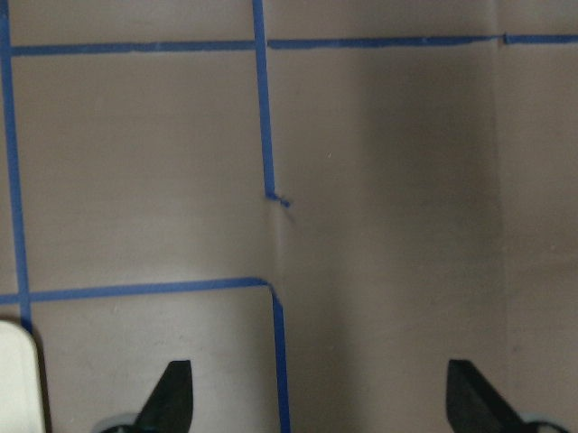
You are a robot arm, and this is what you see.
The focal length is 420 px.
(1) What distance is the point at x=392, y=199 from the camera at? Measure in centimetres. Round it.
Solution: 42
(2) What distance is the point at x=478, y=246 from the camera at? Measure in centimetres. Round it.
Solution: 43
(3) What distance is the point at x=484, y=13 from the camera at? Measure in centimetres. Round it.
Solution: 43
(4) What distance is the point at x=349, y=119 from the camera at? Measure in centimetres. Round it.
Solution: 42
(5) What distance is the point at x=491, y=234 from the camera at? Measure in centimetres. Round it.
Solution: 43
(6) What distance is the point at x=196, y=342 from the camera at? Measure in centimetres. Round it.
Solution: 41
